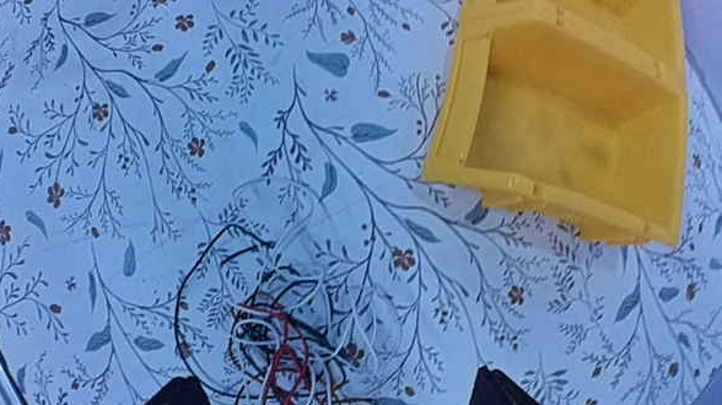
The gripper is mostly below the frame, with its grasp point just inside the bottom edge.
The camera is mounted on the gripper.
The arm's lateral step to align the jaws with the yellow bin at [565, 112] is 19 cm right.
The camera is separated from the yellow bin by 30 cm.
